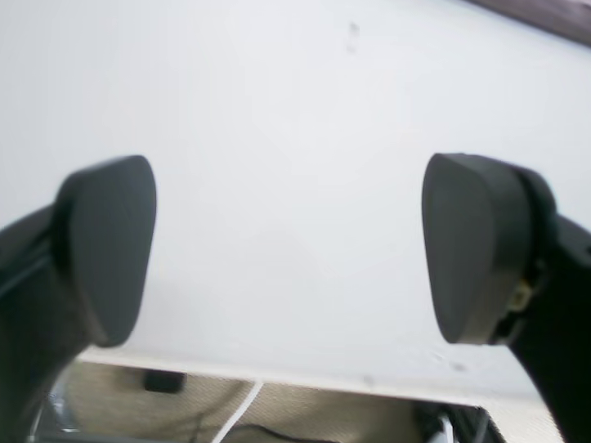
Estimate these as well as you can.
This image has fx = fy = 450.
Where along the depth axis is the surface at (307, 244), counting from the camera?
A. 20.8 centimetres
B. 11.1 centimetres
A
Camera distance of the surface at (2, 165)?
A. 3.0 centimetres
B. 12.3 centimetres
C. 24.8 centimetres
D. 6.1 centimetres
C
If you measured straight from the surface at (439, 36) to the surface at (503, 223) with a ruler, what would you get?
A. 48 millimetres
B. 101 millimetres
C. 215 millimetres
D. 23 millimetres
C
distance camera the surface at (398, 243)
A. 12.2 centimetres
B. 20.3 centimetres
B
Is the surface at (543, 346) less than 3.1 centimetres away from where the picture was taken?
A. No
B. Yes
A
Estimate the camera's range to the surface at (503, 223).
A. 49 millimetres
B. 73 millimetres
B
